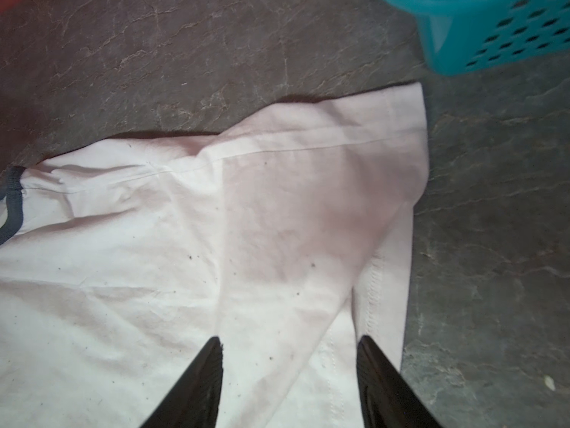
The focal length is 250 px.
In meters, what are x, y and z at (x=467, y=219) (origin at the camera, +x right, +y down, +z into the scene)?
(0.111, 0.003, 0.153)

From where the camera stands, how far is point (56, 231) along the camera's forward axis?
0.270 m

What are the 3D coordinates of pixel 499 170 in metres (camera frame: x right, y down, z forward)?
(0.128, -0.024, 0.150)

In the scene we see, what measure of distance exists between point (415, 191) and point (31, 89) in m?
0.492

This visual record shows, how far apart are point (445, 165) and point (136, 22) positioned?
0.342 m

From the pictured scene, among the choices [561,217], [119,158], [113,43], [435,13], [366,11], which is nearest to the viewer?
[435,13]

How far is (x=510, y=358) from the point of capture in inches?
5.56

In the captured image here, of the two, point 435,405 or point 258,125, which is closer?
point 435,405

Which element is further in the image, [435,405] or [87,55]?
[87,55]

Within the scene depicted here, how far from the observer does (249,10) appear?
22.6 centimetres

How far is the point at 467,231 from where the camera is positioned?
6.03 inches

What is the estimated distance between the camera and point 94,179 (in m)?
0.266

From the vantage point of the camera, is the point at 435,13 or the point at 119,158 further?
the point at 119,158

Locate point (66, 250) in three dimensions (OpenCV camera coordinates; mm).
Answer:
(-225, 35, 263)

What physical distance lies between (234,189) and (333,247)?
0.291ft

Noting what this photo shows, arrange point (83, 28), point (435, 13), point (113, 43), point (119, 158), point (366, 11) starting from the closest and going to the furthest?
point (435, 13)
point (366, 11)
point (119, 158)
point (113, 43)
point (83, 28)

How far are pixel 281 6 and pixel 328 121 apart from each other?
0.113m

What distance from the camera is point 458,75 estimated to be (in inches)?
6.37

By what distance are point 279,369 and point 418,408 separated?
0.131 meters

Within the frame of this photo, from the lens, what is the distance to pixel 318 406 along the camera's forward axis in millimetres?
173

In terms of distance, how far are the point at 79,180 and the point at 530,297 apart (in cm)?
38.8

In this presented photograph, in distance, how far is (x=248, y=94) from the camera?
217 mm

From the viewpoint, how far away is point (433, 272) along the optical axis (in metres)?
0.158
